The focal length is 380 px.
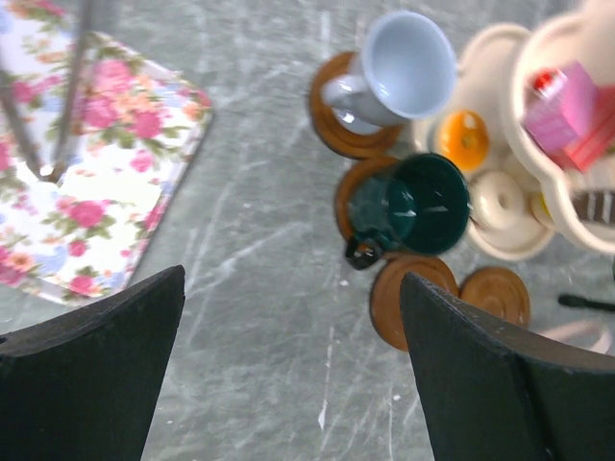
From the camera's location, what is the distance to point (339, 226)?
15.19 inches

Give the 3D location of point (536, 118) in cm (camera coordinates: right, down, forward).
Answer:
(17.3, -8.6, 28.0)

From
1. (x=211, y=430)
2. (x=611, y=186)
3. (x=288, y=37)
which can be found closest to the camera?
(x=611, y=186)

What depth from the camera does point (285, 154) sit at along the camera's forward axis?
374 millimetres

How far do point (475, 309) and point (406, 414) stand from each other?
1.201ft

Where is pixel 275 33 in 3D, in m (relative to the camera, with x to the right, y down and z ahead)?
(-0.031, -0.199, 0.372)

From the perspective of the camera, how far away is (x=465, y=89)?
0.429 meters

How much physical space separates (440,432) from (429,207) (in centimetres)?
29.5

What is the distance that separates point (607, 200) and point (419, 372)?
0.273m

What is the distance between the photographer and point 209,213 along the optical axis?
13.76 inches

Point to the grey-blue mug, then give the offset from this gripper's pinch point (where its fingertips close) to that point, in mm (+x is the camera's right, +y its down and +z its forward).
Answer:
[404, 67], offset (95, -168, 191)

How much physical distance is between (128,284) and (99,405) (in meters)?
0.259

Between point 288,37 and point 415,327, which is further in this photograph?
point 288,37

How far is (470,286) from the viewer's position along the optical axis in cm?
43.3

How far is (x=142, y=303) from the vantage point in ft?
0.367

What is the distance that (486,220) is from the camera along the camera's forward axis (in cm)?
41.1

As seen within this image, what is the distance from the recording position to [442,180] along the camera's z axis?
0.344 metres

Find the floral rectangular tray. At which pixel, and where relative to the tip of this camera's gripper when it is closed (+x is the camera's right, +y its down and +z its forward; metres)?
(97, 192), offset (-0.171, -0.052, 0.168)

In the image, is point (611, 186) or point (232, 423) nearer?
point (611, 186)

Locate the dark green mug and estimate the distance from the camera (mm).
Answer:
(413, 204), 393 mm
